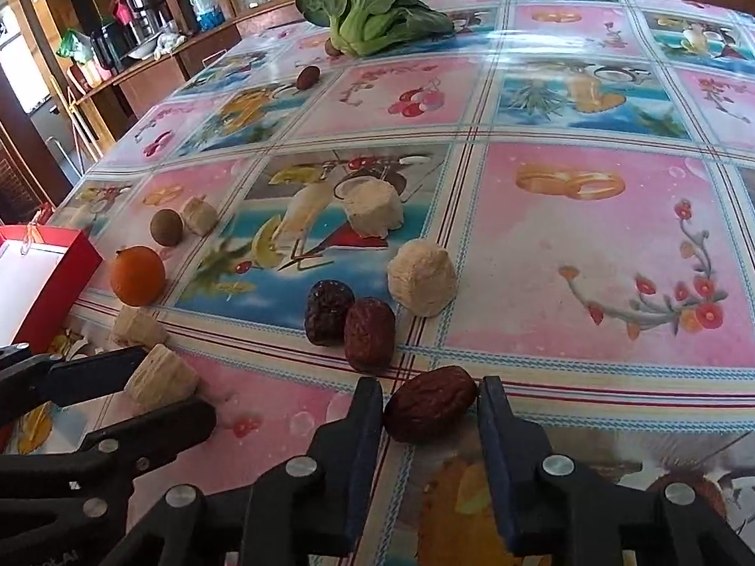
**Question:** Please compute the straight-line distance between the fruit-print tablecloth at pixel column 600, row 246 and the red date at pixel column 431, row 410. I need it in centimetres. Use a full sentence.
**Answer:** A string stretched from the fruit-print tablecloth to the red date would measure 9.9 centimetres.

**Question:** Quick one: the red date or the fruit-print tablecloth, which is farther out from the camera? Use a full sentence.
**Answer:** Of the fruit-print tablecloth and the red date, the one sitting further away is the fruit-print tablecloth.

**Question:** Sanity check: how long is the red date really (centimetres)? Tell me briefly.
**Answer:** The estimated length of the red date is 3.1 centimetres.

